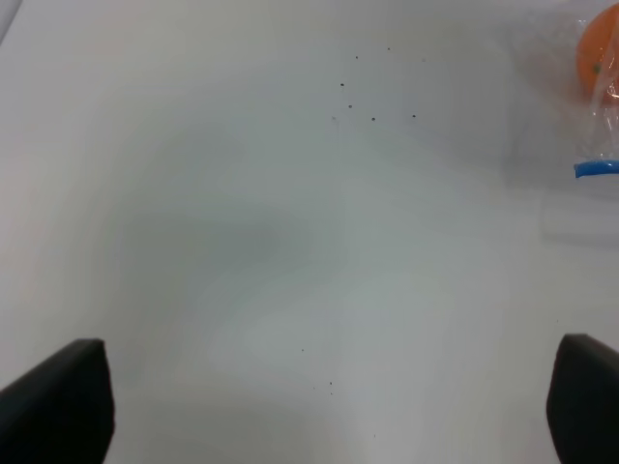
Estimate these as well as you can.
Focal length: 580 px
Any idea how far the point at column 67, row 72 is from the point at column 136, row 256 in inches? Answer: 7.7 in
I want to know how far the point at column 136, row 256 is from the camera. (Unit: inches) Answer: 17.3 in
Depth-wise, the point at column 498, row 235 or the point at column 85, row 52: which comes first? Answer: the point at column 498, row 235
